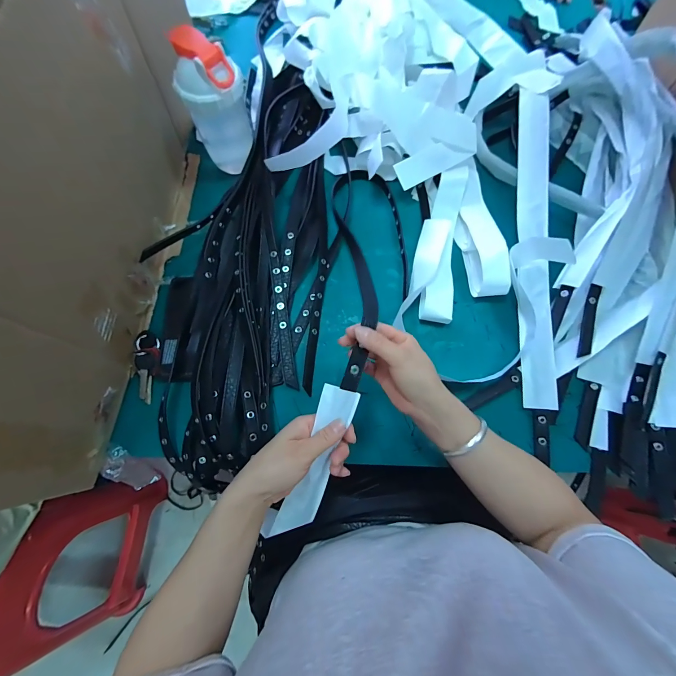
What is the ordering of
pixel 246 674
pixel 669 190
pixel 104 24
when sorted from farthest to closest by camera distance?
pixel 669 190 > pixel 104 24 > pixel 246 674

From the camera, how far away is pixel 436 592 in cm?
24.8

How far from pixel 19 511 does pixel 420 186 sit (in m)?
0.93

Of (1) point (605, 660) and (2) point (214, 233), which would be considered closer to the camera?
(1) point (605, 660)

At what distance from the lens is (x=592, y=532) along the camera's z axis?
0.995 ft

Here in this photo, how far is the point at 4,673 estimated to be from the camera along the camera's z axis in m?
0.61

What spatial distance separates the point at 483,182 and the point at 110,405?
72.6 cm

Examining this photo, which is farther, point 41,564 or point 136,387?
point 41,564

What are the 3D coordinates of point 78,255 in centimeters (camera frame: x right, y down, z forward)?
(-28.0, -8.9, 34.5)

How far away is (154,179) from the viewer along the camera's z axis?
50.2cm

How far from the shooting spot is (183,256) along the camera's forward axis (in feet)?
1.80

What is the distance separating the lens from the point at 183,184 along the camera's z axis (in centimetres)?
58.4

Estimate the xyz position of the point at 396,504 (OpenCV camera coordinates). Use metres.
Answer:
(0.083, 0.236, 0.451)

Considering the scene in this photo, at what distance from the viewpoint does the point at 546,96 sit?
0.55 meters

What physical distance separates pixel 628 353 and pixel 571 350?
8.4 centimetres

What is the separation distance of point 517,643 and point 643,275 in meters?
0.54

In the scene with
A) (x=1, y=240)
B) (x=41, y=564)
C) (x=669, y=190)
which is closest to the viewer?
(x=1, y=240)

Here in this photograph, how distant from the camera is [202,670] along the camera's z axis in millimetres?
269

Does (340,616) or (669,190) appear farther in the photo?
(669,190)

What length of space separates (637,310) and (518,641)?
1.551ft

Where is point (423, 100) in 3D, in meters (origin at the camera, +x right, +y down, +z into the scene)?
(0.141, -0.395, 0.530)

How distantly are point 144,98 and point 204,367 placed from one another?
39.5cm

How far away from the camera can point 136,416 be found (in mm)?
471
